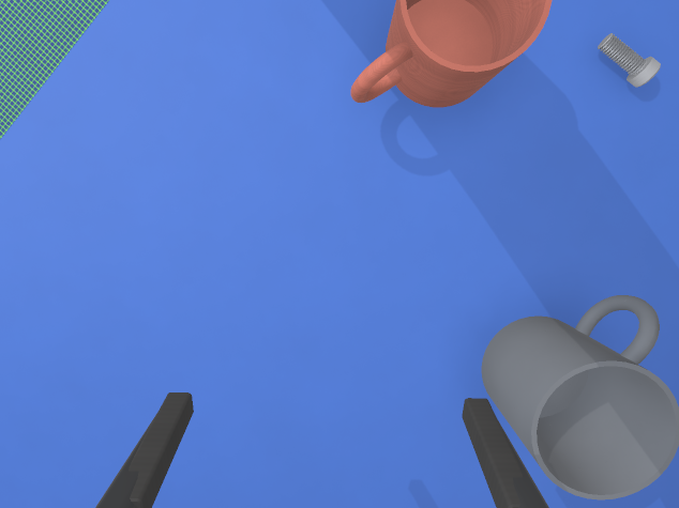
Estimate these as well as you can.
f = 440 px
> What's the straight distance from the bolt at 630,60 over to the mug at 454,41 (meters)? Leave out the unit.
0.118
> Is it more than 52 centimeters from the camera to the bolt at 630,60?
no
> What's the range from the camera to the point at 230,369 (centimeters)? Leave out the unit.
34.2
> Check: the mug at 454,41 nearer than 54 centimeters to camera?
yes
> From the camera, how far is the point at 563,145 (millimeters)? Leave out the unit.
315
